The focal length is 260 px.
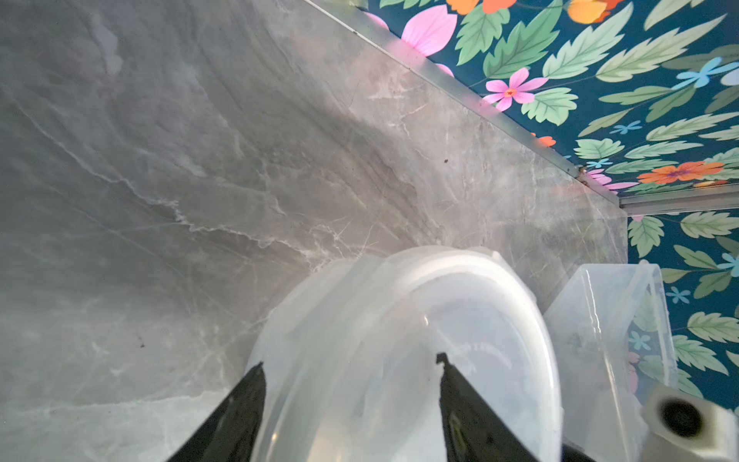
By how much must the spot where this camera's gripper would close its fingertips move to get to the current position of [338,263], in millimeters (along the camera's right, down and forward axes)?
(-13, -32, 72)

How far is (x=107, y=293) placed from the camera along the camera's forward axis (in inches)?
4.36

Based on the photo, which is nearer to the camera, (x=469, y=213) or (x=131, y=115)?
(x=131, y=115)

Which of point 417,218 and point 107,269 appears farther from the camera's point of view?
point 417,218

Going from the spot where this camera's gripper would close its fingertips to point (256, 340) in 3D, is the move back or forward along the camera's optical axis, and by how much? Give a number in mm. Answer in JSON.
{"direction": "forward", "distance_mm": 45}

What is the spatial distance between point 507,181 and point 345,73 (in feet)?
0.662

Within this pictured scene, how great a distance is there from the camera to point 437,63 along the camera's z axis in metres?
0.234

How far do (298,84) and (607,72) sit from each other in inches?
11.77

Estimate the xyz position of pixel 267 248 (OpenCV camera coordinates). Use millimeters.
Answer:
(-51, 8, 146)

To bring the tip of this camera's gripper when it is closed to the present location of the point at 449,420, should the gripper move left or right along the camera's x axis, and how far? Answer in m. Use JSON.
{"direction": "right", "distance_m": 0.030}

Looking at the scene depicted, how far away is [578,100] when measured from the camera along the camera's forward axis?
0.281 metres

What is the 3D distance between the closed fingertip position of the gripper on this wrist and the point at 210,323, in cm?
8.2

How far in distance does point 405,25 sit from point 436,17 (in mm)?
25

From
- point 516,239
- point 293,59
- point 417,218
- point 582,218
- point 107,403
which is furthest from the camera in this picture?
point 582,218

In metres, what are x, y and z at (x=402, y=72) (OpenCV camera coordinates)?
(0.036, -0.121, 0.207)

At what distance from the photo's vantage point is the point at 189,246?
12.7 centimetres

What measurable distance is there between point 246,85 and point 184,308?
115 millimetres

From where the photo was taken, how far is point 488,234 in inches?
9.94

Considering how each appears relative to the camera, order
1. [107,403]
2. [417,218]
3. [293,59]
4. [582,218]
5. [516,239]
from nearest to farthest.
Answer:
[107,403]
[293,59]
[417,218]
[516,239]
[582,218]

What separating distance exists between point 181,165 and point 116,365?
0.088m

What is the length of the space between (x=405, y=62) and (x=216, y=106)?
0.499 ft

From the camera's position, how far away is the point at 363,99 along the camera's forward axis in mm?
185

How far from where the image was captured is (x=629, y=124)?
308 millimetres

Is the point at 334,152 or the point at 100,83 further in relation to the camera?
the point at 334,152

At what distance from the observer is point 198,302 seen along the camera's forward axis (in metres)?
0.127

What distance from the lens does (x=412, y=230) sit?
0.201 meters

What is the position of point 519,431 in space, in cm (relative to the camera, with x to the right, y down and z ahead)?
(8.5, 9.7, 13.5)
